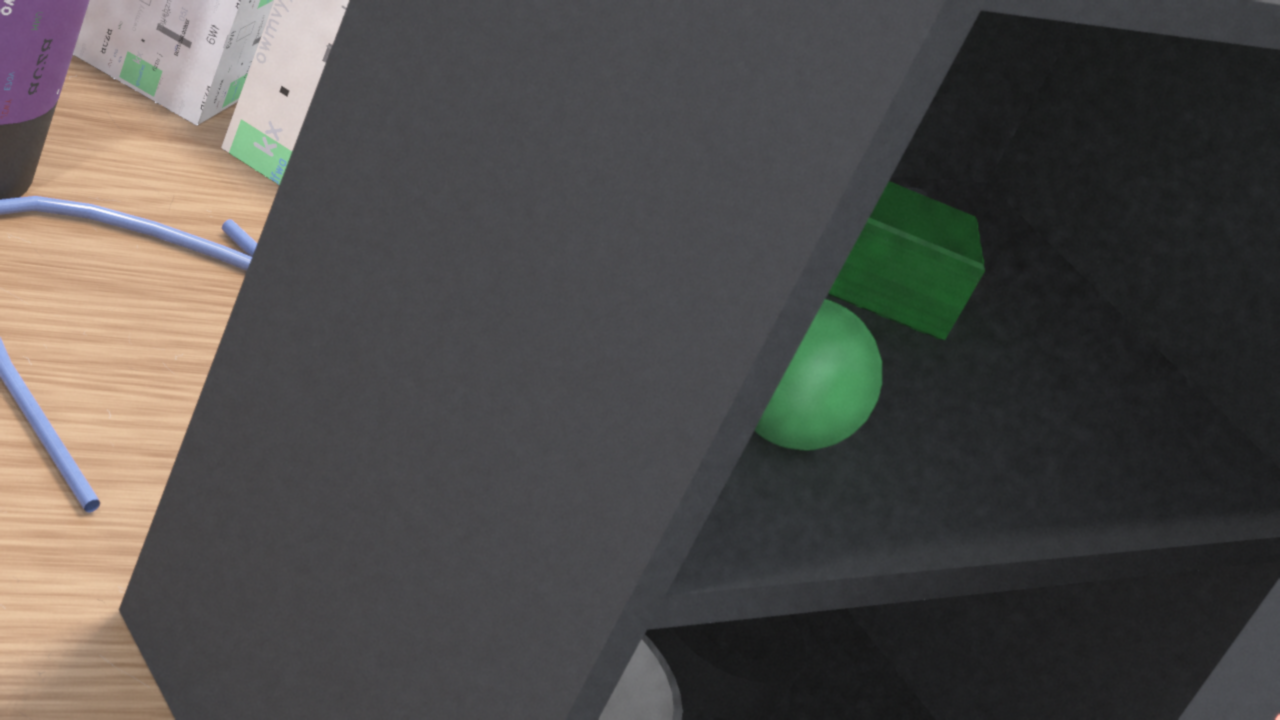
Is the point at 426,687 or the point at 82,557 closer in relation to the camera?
the point at 426,687

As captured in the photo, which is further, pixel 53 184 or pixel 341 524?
pixel 53 184

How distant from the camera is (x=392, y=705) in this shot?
0.589 meters

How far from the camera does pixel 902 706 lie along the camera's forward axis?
0.821 m

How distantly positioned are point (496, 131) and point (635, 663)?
0.782ft

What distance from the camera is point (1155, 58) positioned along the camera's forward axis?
74.4 cm

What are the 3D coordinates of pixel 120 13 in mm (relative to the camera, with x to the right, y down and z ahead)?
(-223, -149, 971)

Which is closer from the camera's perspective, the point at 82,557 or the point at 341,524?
the point at 341,524

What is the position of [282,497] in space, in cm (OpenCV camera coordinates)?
(-10.0, 3.8, 63.2)

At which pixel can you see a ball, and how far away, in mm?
(825, 384), 571 mm

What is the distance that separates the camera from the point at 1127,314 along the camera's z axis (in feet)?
2.472

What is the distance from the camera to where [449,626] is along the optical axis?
1.866 ft

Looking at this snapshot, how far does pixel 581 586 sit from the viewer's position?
20.72 inches

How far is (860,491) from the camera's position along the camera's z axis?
59.4cm

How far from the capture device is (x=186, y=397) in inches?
32.25

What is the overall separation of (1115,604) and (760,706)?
125mm

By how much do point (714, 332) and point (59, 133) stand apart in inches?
20.38

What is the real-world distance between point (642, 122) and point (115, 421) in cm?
34.6
